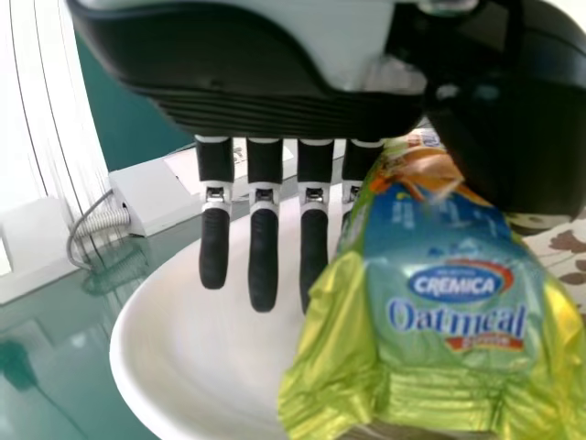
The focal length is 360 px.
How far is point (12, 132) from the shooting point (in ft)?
1.147

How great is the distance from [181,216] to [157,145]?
0.408ft

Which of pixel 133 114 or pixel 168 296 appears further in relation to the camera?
pixel 133 114

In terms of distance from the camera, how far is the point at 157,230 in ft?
1.351

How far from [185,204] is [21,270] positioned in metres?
0.208

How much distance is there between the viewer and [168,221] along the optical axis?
1.378 ft

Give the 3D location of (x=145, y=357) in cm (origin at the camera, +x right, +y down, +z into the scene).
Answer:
(-5.7, 5.4, 11.9)

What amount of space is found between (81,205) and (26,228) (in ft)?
0.286

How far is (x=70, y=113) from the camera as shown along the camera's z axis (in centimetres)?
39.9

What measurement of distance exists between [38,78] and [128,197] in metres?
0.201

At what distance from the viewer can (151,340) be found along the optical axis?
5.12 inches

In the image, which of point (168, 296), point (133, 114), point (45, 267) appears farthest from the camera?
point (133, 114)

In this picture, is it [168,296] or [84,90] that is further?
[84,90]

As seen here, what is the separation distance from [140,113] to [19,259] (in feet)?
0.828

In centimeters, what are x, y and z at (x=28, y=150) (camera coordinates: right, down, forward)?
(-33.7, -7.4, 36.6)

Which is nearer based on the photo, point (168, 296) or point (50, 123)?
point (168, 296)

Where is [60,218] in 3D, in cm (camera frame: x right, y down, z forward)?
(-27.8, 0.9, 36.3)

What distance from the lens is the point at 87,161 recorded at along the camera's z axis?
16.43 inches

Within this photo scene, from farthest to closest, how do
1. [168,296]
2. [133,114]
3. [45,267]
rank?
[133,114] → [45,267] → [168,296]

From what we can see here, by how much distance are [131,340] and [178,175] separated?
35.4cm

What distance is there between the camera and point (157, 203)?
421 mm

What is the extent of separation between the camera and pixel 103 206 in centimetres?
42.1

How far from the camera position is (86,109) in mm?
414
